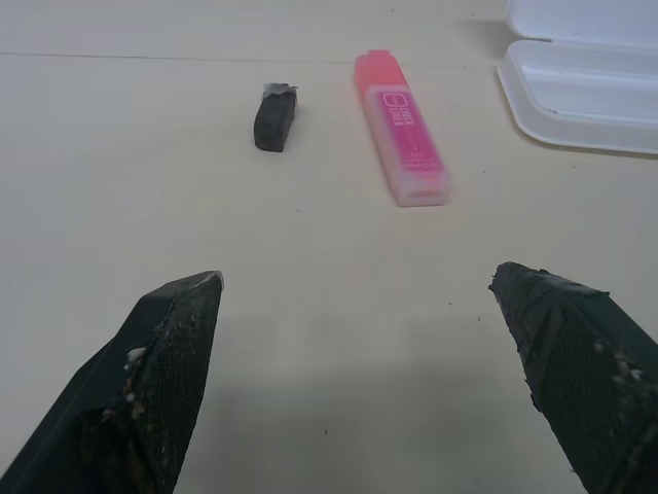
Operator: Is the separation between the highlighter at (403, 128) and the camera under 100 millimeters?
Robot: No.
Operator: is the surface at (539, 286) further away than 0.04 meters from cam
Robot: Yes.
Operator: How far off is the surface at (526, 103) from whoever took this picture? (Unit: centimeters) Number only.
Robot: 22.4
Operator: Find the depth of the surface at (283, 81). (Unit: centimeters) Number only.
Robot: 23.6
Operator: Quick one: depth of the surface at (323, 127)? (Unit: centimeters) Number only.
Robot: 21.1
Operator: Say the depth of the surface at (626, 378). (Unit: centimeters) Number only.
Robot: 6.0
